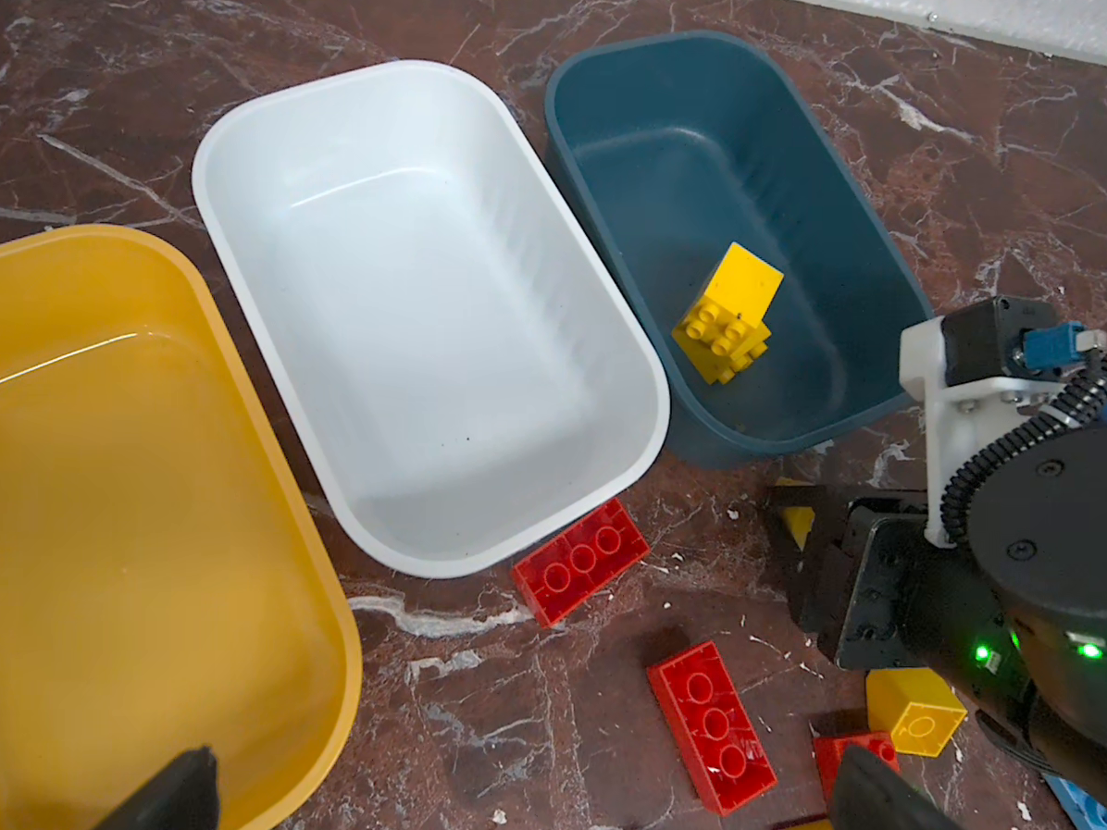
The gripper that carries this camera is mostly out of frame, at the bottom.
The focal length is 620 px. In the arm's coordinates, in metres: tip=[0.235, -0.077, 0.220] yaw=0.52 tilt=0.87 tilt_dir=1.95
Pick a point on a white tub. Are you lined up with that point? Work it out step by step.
White tub: at (455, 349)
Where the gripper would land, going straight down: (436, 740)
Gap right in the image ≈ 0.002 m
Gap up in the image ≈ 0.188 m
Image right, in the arm's axes = (cos(yaw), sin(yaw)) = (cos(0.52), sin(0.52)) = (0.868, 0.497)
Image up, in the arm's axes = (-sin(yaw), cos(yaw)) = (-0.497, 0.868)
Move = gap right × image right + gap up × image up = 0.002 × (0.868, 0.497) + 0.188 × (-0.497, 0.868) = (-0.092, 0.164) m
Goal = tip + move = (0.235, -0.077) + (-0.092, 0.164) = (0.143, 0.087) m
Distance to move = √((-0.092)² + 0.164²) = 0.188 m
Lined up (within 0.02 m)? 0.188 ≥ 0.02, so no
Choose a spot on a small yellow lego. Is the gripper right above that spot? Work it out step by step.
Small yellow lego: at (912, 703)
Where the gripper would land, going straight down: (436, 740)
Gap right in the image ≈ 0.228 m
Gap up in the image ≈ 0.014 m
Image right, in the arm's axes = (cos(yaw), sin(yaw)) = (cos(0.52), sin(0.52)) = (0.868, 0.497)
Image up, in the arm's axes = (-sin(yaw), cos(yaw)) = (-0.497, 0.868)
Move = gap right × image right + gap up × image up = 0.228 × (0.868, 0.497) + 0.014 × (-0.497, 0.868) = (0.191, 0.125) m
Goal = tip + move = (0.235, -0.077) + (0.191, 0.125) = (0.426, 0.048) m
Distance to move = √(0.191² + 0.125²) = 0.228 m
Lined up (within 0.02 m)? 0.228 ≥ 0.02, so no
